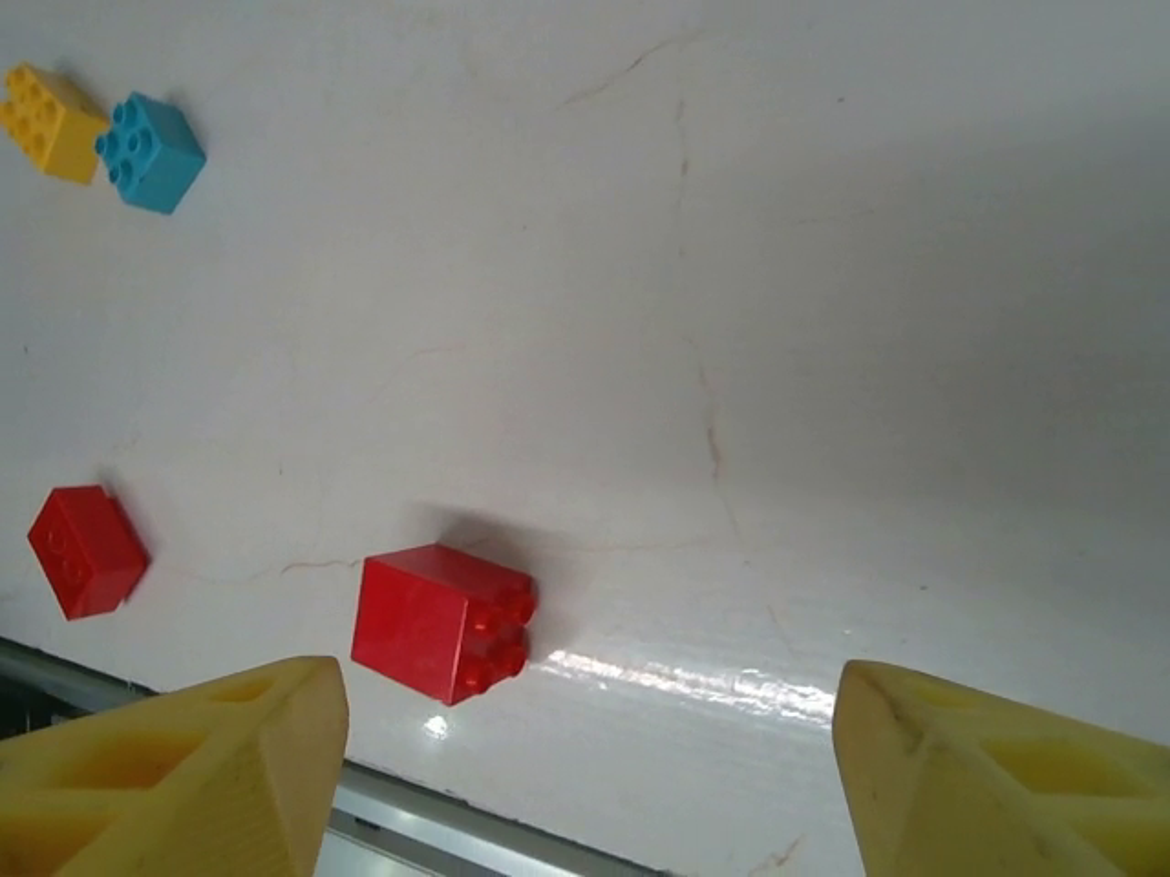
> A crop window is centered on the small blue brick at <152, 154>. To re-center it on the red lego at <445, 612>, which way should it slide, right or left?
right
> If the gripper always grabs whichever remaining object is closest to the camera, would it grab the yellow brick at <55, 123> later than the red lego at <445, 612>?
yes
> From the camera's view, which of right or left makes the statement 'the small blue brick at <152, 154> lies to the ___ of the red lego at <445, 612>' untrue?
right
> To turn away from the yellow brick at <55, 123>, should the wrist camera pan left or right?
right
